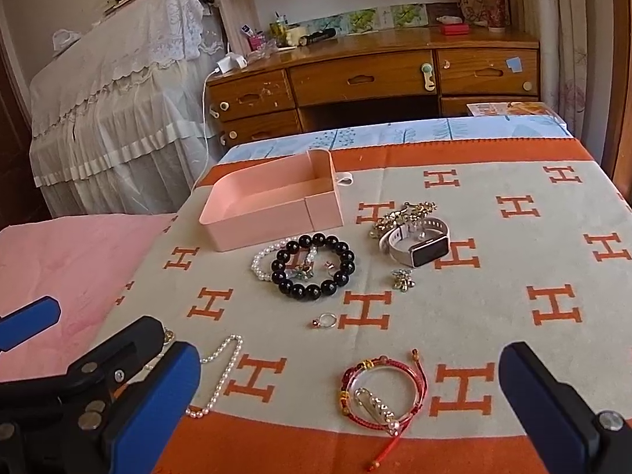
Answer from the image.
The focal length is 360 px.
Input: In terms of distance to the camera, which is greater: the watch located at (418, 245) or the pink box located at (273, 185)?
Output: The pink box is further away.
